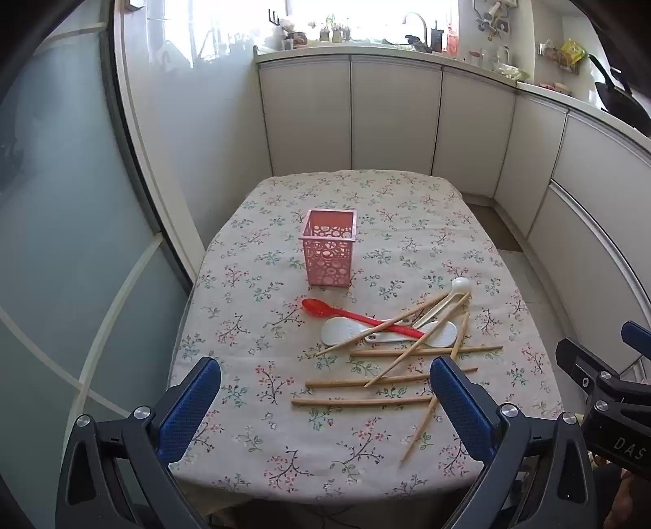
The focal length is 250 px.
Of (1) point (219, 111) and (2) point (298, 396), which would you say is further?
(1) point (219, 111)

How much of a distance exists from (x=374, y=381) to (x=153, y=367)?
13.15 inches

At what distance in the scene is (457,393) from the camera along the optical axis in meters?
0.080

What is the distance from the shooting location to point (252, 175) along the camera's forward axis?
3.145 feet

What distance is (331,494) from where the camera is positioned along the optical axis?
206mm

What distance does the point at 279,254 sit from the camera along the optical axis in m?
0.468

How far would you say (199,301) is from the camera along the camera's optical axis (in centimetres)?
38.8

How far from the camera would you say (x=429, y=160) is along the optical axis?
3.431 ft

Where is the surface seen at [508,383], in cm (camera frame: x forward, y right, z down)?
(27.6, 26.5, 14.2)

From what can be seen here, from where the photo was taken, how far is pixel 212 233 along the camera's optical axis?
2.295 ft

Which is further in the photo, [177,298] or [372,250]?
[372,250]

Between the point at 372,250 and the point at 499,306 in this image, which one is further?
the point at 372,250

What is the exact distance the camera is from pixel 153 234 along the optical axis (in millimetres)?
326

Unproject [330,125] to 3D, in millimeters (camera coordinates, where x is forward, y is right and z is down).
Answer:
(975, 18, -731)

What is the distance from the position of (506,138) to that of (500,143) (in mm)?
52

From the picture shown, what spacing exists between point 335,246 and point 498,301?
0.307 metres

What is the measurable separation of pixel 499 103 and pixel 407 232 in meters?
1.007
